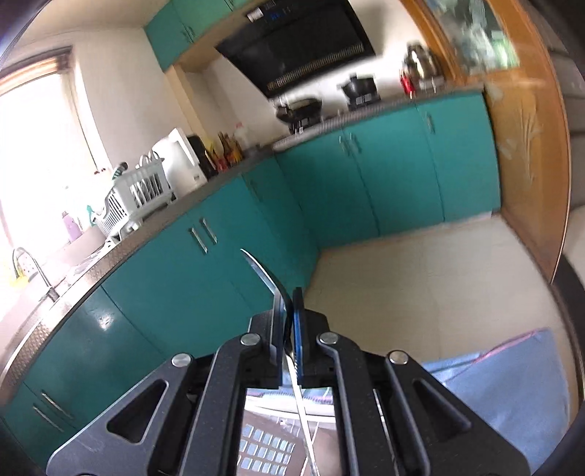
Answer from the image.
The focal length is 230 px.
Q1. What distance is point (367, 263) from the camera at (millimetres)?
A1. approx. 1244 millimeters

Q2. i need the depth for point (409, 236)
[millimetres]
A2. approx. 1244 millimeters

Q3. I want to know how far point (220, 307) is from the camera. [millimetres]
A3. approx. 715 millimeters

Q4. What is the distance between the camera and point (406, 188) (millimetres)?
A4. approx. 1096 millimeters

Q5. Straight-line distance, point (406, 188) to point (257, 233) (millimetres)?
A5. approx. 824 millimeters

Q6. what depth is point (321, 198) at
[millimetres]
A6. approx. 1308 millimeters

